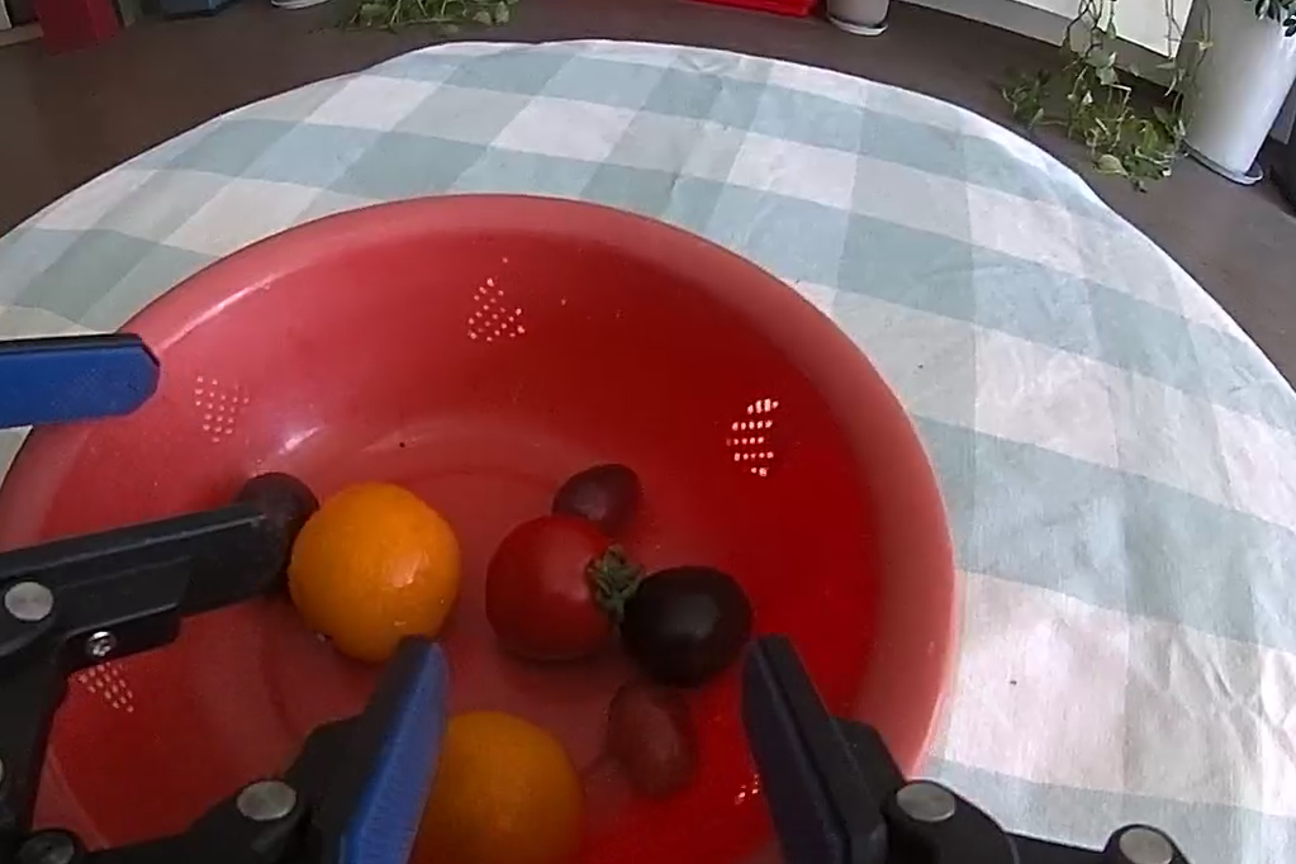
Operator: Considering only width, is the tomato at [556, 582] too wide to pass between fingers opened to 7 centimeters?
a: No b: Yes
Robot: a: No
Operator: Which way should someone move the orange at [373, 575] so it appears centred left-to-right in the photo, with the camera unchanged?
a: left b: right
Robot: b: right
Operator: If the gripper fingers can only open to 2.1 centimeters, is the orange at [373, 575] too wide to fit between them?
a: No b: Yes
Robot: b: Yes
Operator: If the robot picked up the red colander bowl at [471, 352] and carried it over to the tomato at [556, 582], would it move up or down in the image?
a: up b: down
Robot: b: down
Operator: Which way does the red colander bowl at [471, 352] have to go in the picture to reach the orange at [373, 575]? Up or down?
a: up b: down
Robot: b: down
